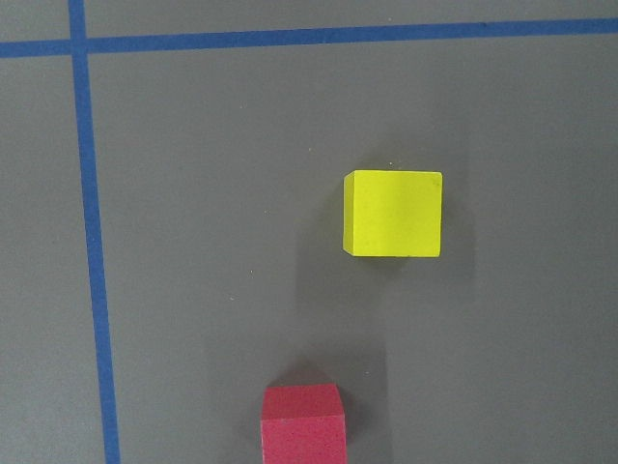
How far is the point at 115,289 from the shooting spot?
0.304m

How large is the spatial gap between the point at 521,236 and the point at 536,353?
8.4 centimetres

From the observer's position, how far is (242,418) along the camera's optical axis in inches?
12.29

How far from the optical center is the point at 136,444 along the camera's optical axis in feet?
1.020

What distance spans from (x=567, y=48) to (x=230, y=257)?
27.0cm

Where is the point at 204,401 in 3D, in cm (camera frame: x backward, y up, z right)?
(-31.1, -11.6, -7.3)

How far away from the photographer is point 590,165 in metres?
0.309

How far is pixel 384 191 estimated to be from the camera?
258mm

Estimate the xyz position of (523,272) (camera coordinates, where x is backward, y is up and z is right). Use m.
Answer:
(-0.312, -0.027, 0.150)

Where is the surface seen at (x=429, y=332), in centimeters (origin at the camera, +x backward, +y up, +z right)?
(-31.3, -6.8, 8.4)

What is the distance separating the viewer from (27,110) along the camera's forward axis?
294 mm

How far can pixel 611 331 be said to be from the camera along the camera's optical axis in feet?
1.041

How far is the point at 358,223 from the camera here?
0.258 meters

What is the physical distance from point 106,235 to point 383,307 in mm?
195

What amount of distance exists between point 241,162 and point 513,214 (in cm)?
18.9

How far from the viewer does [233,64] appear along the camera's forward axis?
0.297 metres

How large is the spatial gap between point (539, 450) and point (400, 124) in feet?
0.830

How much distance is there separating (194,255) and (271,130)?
0.327 ft
